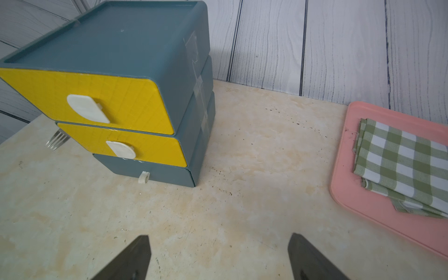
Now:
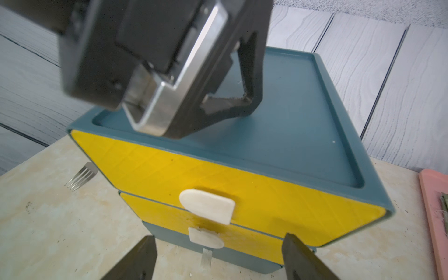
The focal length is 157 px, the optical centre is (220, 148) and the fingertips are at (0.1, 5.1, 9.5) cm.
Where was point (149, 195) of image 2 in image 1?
[70, 118]
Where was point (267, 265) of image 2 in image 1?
[182, 173]
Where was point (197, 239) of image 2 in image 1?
[118, 152]
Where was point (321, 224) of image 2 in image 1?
[150, 107]
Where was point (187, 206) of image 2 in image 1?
[80, 114]
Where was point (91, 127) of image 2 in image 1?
[3, 64]
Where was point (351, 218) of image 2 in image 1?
[151, 96]
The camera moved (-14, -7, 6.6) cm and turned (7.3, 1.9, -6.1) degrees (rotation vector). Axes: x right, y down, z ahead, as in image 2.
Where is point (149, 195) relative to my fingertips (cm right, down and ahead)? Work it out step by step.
In image 1: (70, 118)
Lens distortion: small
Corrected for the turn = (70, 118) rotated by (-7.3, -1.9, 6.1) degrees = (66, 122)
Parallax in x = 66 - 149 = -83 px
Pixels from centre = 66 - 220 = -154 px
Depth = (focal length * move right - pixels from centre * move ahead) / parallax = (157 * (-14) - (-154) * 6.6) / (-83) = (-2198 - (-1016.4)) / (-83) = -1181.6 / (-83) = 14.2 cm
Right of the camera: about -6.4 cm
Down from the camera: about 4.0 cm
Offset = (right, down, depth) - fingertips = (-6.4, 4.0, 14.2) - (0.1, 5.1, 9.5) = (-6.5, -1.1, 4.7) cm
Between the fingers? no
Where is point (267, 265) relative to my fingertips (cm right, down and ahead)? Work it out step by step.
In image 1: (182, 173)
Lens distortion: small
Corrected for the turn = (182, 173) rotated by (-7.3, -1.9, 6.1) degrees = (172, 190)
Parallax in x = 172 - 267 = -95 px
Pixels from centre = 172 - 220 = -48 px
Depth = (focal length * move right - pixels from centre * move ahead) / parallax = (157 * (-14) - (-48) * 6.6) / (-95) = (-2198 - (-316.8)) / (-95) = -1881.2 / (-95) = 19.8 cm
Right of the camera: about 5.9 cm
Down from the camera: about 13.8 cm
Offset = (right, down, depth) - fingertips = (5.9, 13.8, 19.8) - (0.1, 5.1, 9.5) = (5.8, 8.7, 10.3) cm
Between the fingers? no
